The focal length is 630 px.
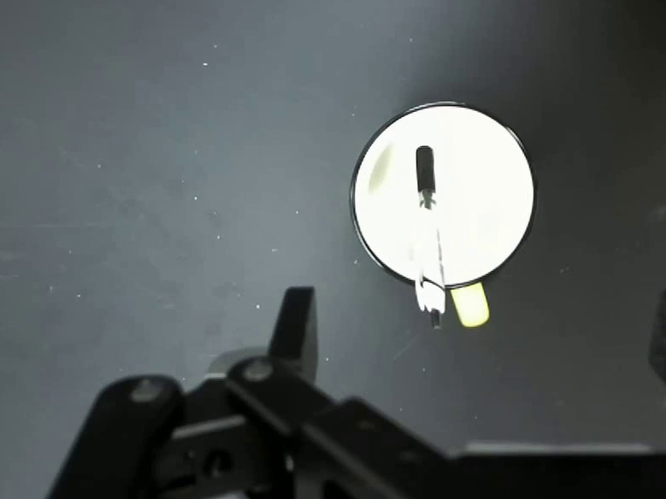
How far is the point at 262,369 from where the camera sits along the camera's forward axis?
0.116 m

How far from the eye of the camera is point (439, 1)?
1.256 feet

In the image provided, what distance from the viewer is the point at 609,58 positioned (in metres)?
0.380

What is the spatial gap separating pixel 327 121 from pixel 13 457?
32.1 cm

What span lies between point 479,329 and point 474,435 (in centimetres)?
7.5

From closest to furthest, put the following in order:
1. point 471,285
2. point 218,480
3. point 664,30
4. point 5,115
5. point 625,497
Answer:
point 625,497 < point 218,480 < point 471,285 < point 664,30 < point 5,115

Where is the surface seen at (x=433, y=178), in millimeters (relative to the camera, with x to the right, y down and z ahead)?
(59, -42, 362)

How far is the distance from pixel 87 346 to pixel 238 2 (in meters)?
0.249

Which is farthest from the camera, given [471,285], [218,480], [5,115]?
[5,115]

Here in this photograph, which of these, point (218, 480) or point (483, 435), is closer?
point (218, 480)

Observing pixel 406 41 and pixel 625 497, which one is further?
pixel 406 41

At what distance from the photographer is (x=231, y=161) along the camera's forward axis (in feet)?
1.345

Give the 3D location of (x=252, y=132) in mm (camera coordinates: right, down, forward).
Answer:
(-51, -75, 406)

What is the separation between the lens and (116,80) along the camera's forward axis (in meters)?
0.407

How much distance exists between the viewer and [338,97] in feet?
1.304

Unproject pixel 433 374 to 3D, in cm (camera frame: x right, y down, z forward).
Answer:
(6.8, 8.5, 42.3)

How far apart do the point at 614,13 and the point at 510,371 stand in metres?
0.239

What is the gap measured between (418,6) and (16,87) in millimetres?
260

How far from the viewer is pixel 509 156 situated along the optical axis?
315 mm

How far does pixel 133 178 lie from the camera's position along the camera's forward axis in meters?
0.416

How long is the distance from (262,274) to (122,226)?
97 millimetres

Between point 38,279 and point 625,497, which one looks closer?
point 625,497

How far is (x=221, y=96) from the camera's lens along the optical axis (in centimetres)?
40.3
